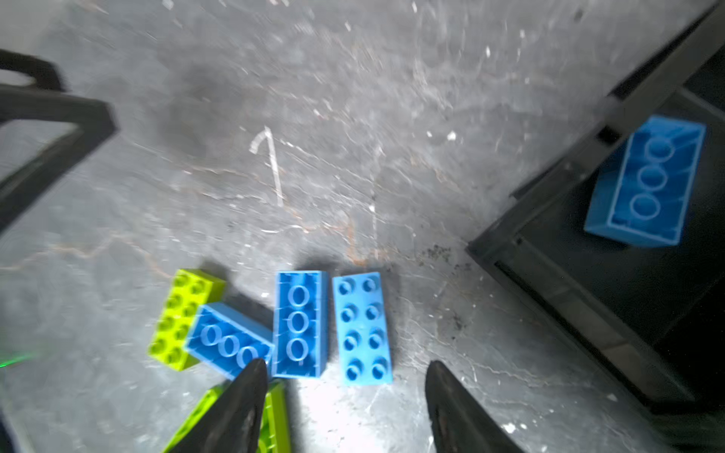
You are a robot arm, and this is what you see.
For the fingers to point right at the sixth blue brick at (x=647, y=180), the wrist-cam view says move up.
Along where the gripper points, the separation between its tips and the sixth blue brick at (x=647, y=180) is 7.3 cm.
Measured sideways from the fingers, the position of the studded blue lego at (x=363, y=327) is 1.2 cm to the right.
The TCP must translate sideways to align with the sixth blue brick at (x=647, y=180), by 16.9 cm to the right.
In the pointing direction, the distance still to close between the jaws and the studded blue lego at (x=363, y=327) is 5.7 cm.
